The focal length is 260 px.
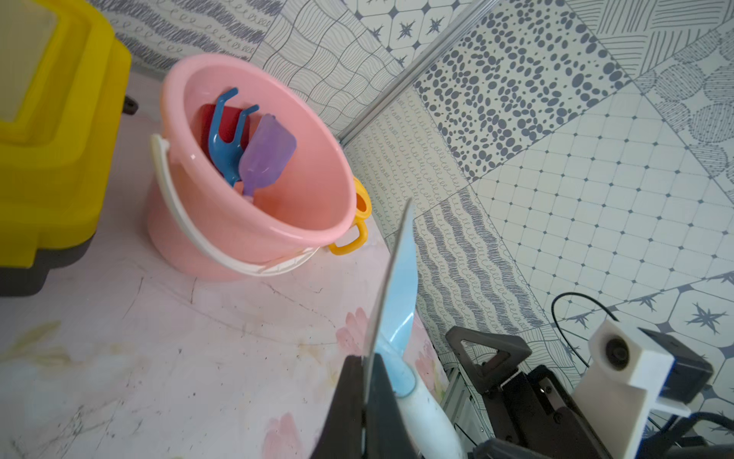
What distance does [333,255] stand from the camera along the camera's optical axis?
1.764ft

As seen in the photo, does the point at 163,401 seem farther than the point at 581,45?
No

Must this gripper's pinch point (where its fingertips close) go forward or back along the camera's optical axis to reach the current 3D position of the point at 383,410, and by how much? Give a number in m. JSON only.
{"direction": "back", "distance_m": 0.027}

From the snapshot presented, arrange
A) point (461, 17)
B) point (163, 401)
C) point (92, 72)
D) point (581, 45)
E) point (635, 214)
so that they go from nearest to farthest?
1. point (92, 72)
2. point (163, 401)
3. point (635, 214)
4. point (581, 45)
5. point (461, 17)

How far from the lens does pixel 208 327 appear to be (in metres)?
0.307

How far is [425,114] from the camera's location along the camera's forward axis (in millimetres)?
727

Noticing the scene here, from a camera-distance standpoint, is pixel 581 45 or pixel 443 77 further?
pixel 443 77

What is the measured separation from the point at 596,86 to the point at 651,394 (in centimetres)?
59.0

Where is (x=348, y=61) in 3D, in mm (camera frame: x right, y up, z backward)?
(-32, 356, -604)

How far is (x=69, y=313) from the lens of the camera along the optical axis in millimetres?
230

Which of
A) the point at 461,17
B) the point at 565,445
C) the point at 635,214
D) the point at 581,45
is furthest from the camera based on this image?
the point at 461,17

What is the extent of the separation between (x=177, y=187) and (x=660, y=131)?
2.494ft

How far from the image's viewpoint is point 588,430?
7.23 inches

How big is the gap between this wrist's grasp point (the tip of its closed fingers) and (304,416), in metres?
0.323

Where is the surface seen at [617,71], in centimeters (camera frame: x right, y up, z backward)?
(50.2, 27.9, -50.2)

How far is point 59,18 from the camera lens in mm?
164

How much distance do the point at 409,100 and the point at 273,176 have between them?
1.791 ft

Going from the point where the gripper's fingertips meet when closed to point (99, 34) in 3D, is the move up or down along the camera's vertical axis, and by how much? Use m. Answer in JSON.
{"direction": "up", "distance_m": 0.173}

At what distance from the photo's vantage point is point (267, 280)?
396mm

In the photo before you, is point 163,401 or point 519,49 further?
point 519,49

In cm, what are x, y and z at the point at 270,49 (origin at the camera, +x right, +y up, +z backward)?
(-17.4, 31.1, -49.1)

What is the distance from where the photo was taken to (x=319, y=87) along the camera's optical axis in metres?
0.632

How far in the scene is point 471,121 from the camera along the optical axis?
658 mm

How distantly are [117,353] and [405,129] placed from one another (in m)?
0.737

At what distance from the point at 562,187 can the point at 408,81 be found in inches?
18.47

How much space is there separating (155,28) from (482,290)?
80.9cm

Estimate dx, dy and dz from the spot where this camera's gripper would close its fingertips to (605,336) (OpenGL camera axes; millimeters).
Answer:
(175, -26, -89)
